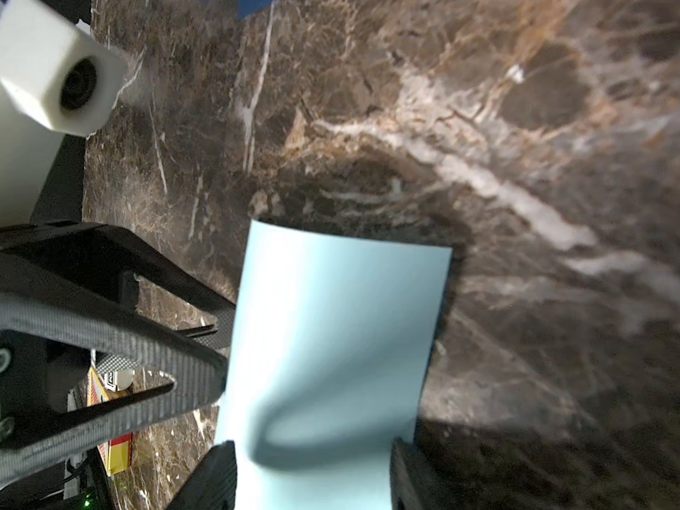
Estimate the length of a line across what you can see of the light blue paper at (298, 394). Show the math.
Actual size ≈ 6.1 cm
Opposite edges: (227, 383), (416, 414)
Size in pixels = sqrt((416 - 227)^2 + (414 - 383)^2) = 192 px
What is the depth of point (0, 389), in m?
0.093
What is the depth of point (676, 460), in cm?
5.9
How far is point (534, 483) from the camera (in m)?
0.075
